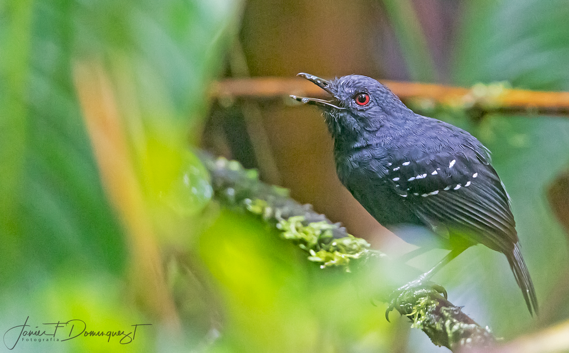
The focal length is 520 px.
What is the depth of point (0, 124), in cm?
24.0
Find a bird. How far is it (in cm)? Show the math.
Pixel: (418, 173)
Edges: (302, 72), (537, 305)
Apparent size = √((537 − 302)² + (305 − 72)²) = 331 px
Real size ≈ 13.0 cm
Depth = focal length × real size / apparent size = 520 × 13.0 / 331 = 20.4 cm
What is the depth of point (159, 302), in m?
0.257
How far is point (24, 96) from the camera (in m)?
0.242
